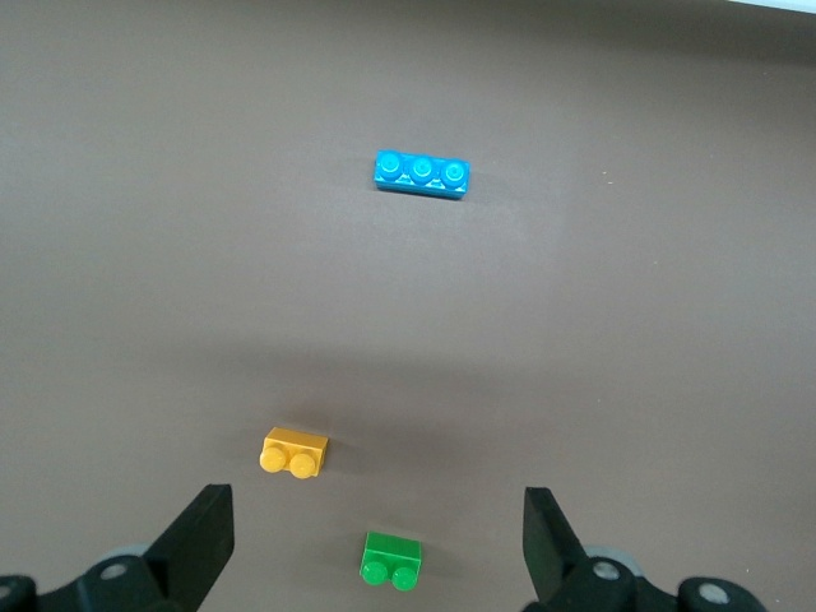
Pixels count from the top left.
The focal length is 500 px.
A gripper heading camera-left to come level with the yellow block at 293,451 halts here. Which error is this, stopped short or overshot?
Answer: stopped short
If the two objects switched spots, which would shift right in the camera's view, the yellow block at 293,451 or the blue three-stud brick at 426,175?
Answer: the yellow block
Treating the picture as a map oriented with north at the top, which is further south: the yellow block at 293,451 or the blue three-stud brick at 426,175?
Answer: the yellow block
